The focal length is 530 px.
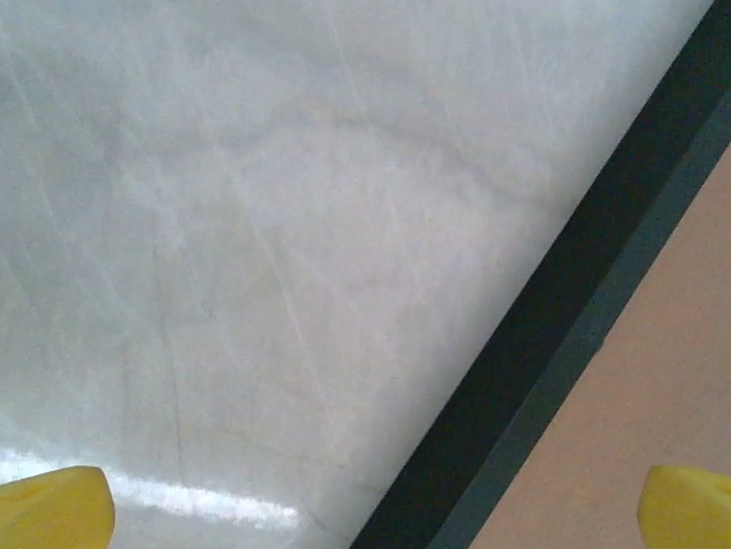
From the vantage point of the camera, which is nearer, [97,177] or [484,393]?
[97,177]

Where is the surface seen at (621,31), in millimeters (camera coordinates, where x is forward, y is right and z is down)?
(177, 85, -81)

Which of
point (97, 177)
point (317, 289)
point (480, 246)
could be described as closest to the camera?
point (97, 177)

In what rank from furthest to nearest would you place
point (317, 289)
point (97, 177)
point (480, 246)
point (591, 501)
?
point (591, 501), point (480, 246), point (317, 289), point (97, 177)

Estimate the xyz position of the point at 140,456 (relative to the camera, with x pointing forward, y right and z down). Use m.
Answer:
(0.130, -0.056, 0.045)

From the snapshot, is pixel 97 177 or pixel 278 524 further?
pixel 278 524

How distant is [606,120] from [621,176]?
2.0 centimetres

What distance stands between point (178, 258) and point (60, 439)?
0.162ft

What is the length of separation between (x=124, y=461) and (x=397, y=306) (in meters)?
0.083

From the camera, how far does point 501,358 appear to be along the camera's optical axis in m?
0.176

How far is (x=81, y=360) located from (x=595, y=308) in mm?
149

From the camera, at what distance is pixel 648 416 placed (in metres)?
0.224

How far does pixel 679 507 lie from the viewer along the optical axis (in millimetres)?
80

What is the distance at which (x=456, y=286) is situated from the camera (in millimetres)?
168

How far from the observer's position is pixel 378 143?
0.467 ft

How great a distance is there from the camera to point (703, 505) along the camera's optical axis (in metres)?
0.075

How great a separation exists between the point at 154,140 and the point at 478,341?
11.7 cm

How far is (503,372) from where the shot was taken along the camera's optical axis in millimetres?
173

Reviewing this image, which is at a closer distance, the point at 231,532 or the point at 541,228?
the point at 231,532

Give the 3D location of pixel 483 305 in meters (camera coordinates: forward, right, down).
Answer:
(0.176, 0.039, 0.010)

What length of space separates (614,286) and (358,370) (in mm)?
89

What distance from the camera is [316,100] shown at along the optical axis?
131 mm

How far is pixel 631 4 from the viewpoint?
0.579 ft
